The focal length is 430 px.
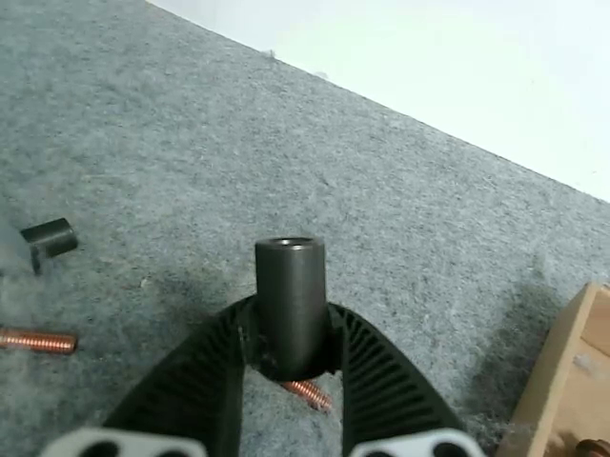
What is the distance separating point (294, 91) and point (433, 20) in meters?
0.140

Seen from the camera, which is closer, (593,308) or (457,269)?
(593,308)

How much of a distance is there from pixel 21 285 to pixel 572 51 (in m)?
0.420

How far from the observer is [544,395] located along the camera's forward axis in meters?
0.193

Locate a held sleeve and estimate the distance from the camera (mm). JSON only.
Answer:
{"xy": [288, 276], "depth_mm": 118}

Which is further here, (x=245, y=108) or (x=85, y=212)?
(x=245, y=108)

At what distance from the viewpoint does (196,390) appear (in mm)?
87

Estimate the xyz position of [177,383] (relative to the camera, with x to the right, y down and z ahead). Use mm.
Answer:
(-28, 32, 88)

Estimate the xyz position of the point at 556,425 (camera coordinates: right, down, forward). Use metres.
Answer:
(0.124, 0.101, 0.222)

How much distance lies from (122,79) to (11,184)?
14.7 centimetres

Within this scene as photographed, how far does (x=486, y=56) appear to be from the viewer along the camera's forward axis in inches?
15.04

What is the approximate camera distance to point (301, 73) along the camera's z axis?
448mm

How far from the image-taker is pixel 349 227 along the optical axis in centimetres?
29.4

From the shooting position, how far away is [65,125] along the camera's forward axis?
300 millimetres

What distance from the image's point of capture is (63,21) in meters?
0.406

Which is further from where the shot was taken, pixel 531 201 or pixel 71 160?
pixel 531 201

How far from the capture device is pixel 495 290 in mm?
284

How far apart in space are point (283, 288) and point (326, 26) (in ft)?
1.224
